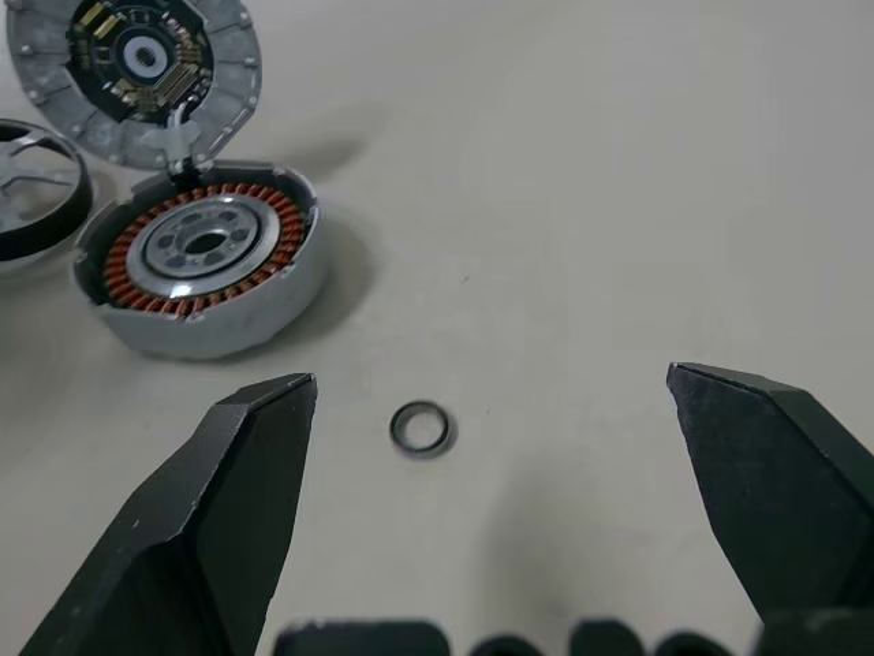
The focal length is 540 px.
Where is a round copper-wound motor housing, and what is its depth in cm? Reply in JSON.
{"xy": [198, 272], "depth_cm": 20.2}
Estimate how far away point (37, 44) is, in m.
0.20
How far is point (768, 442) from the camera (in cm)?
7.4
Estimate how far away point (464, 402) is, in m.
0.19
